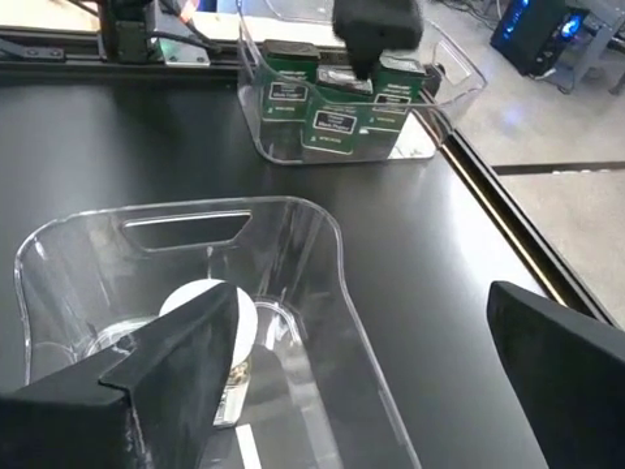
Seen from the gripper's frame, the fingertips reach the green lid near (x=337, y=77) by moving 0.9 cm to the left, 5.1 cm up and 37.5 cm forward.
Along where the gripper points, the separation between its tips and the dark-lidded green spice container near (x=333, y=119) is 34.1 cm.
For the TCP to aim directly at the dark-lidded green spice container near (x=333, y=119), the required in-plane correction is 1.3 cm to the left and 1.2 cm up.
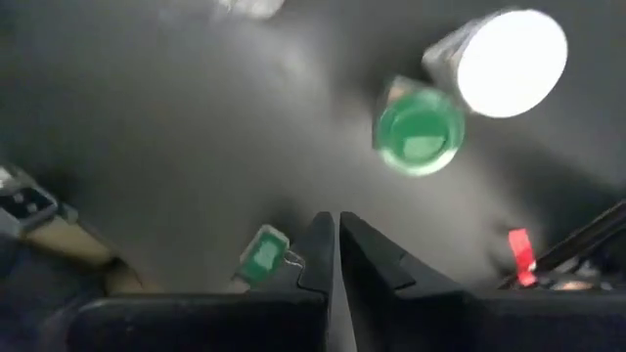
Seen from the gripper's frame, the fingertips reach the lid near (x=421, y=128) by moving 4.5 cm to the right, 2.0 cm up and 6.3 cm forward.
